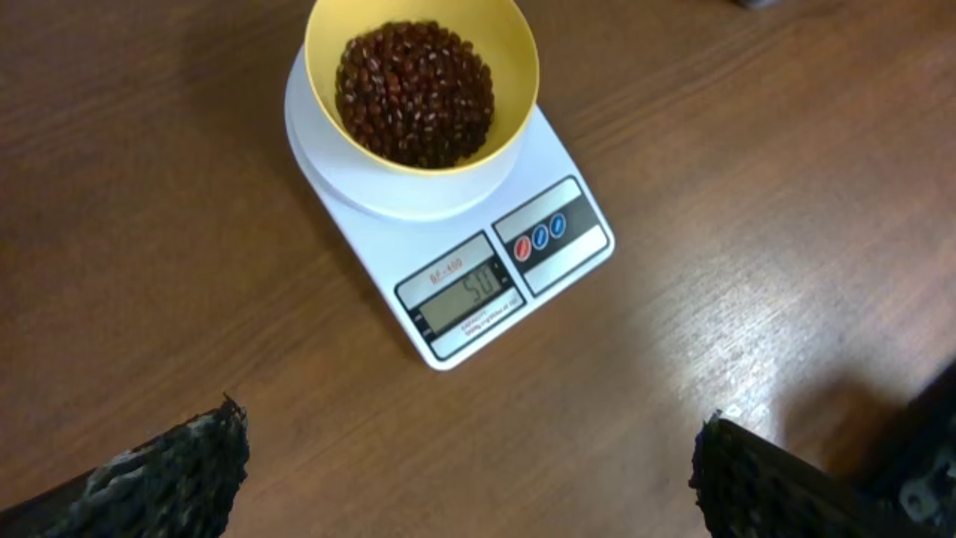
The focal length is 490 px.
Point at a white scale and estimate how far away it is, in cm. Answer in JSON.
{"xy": [475, 241], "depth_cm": 30.6}
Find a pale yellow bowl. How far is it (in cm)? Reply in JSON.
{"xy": [502, 27], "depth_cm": 27.3}
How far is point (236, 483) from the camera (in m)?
0.09
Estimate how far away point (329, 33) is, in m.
0.25
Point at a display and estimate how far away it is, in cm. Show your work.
Position in the image: (475, 289)
Endpoints: (427, 320), (495, 275)
Apparent size = √((495 - 427)² + (320 - 275)²) = 82 px
Actual size ≈ 5.2 cm
Distance = focal length · actual size / apparent size = 490 · 5.2 / 82 = 31.1 cm
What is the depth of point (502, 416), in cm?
32.0
